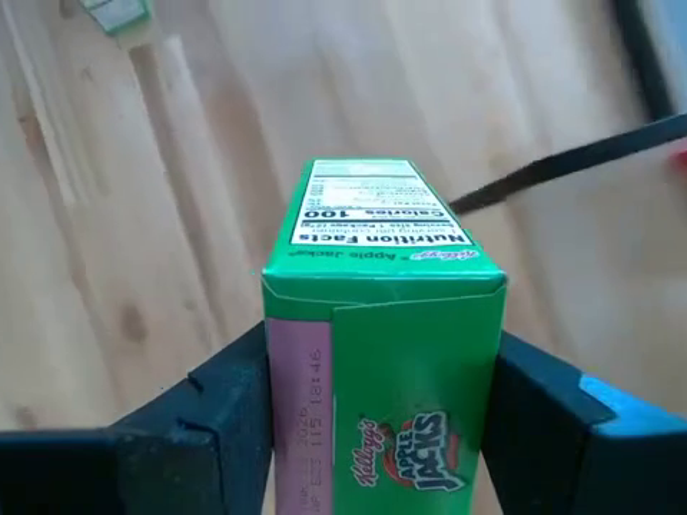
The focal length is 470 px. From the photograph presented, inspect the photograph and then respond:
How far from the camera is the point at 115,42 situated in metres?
0.374

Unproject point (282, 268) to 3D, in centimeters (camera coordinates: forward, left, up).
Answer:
(7.9, 1.0, -0.2)

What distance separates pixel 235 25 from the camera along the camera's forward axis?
0.378m

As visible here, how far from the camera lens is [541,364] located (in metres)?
0.079

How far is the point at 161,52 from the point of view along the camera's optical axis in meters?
0.375

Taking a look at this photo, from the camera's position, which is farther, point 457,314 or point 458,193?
point 458,193

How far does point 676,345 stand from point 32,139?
0.559m

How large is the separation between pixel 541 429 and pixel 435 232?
4.2cm

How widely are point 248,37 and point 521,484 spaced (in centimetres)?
38.8

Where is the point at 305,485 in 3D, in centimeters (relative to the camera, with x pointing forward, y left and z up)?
(9.1, 0.7, -4.5)

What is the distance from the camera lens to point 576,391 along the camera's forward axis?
2.75 inches

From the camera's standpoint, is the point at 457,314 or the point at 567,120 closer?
the point at 457,314

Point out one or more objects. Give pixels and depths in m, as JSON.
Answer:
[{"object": "green box", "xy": [384, 344], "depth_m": 0.081}]

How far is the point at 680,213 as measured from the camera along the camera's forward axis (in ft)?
1.284

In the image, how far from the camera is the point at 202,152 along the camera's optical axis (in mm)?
376

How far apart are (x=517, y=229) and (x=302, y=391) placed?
13.47 inches

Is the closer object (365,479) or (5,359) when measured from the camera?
(365,479)

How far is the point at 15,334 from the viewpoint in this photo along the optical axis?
367 millimetres
